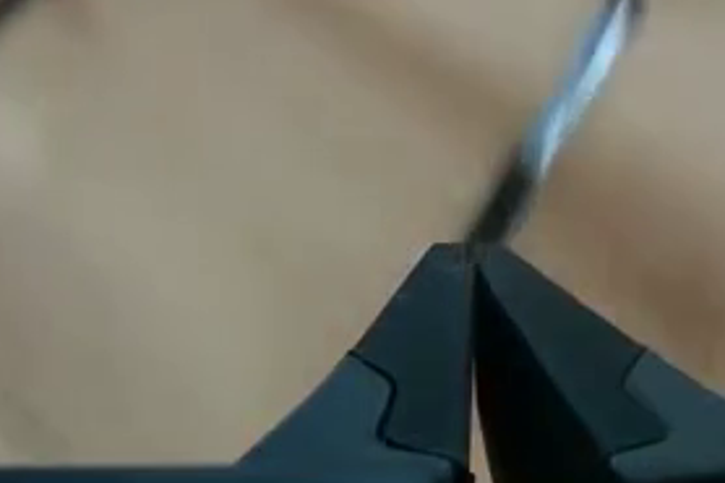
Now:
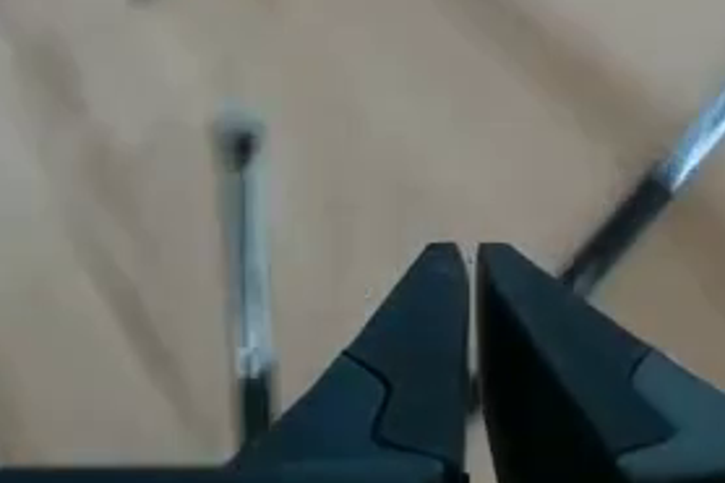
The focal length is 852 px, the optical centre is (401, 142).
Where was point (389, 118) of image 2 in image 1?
[237, 151]
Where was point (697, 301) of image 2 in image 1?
[582, 285]
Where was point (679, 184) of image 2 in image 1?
[545, 167]
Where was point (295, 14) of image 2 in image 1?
[121, 56]
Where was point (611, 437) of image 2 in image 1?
on the gripper
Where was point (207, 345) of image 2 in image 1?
[90, 432]
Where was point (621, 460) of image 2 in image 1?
on the gripper
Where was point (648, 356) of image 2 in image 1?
on the gripper
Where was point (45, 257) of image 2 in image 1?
out of view
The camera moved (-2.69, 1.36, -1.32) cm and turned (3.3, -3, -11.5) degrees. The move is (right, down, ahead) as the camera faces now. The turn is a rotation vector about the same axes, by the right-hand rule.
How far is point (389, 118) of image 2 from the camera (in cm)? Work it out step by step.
Match in image 1: (237, 151)
Lens distortion: small
Without the rotation = (237, 151) rotated by (-3.3, 3, 11.5) degrees = (279, 171)
Shift in x = 279 - 389 = -110 px
Pixels from centre = 279 - 401 = -122 px
Depth = (focal length × move right - pixels from centre × move ahead) / shift = (852 × (-2.69) - (-122) × (-1.32)) / (-110) = (-2291.88 - 161.04) / (-110) = -2452.92 / (-110) = 22.3 cm
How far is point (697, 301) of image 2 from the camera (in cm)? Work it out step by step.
Match in image 1: (582, 285)
Lens distortion: small
Without the rotation = (582, 285) rotated by (-3.3, 3, 11.5) degrees = (593, 376)
Shift in x = 593 - 697 = -104 px
Pixels from centre = 593 - 401 = 192 px
Depth = (focal length × move right - pixels from centre × move ahead) / shift = (852 × (-2.69) - 192 × (-1.32)) / (-104) = (-2291.88 - (-253.44)) / (-104) = -2038.44 / (-104) = 19.6 cm
